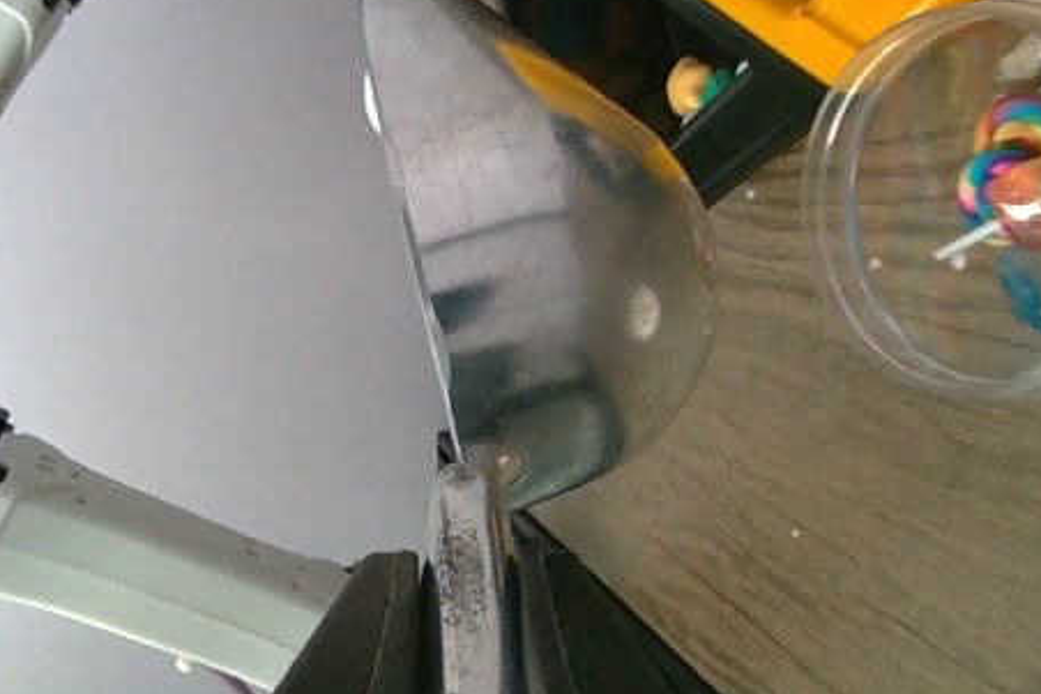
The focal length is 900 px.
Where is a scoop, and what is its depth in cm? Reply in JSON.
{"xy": [558, 231], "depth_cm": 10.1}
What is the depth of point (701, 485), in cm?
39.5
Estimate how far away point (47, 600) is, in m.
0.389
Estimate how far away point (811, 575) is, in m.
0.327
